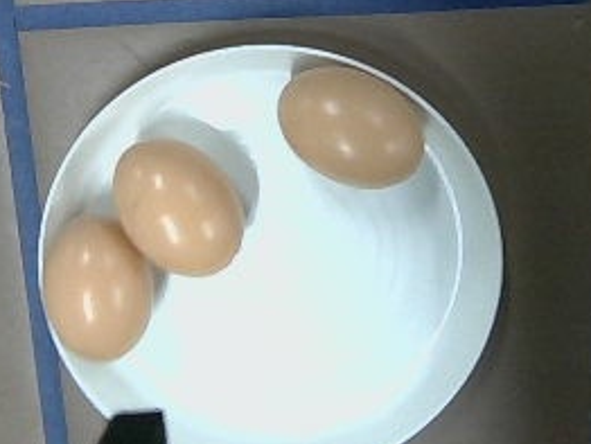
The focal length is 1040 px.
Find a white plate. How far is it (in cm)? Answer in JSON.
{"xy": [294, 363], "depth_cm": 43.9}
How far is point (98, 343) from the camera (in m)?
0.405
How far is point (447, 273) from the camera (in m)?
0.428
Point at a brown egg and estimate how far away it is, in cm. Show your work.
Position in the image: (350, 122)
Edge pixels: (282, 97), (419, 155)
Span in pixels = sqrt((419 - 282)^2 + (155 - 97)^2) = 149 px
Physical span: about 5.6 cm
Depth = focal length * physical span / span in pixels = 1040 * 5.6 / 149 = 39.1 cm
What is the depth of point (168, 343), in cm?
43.6
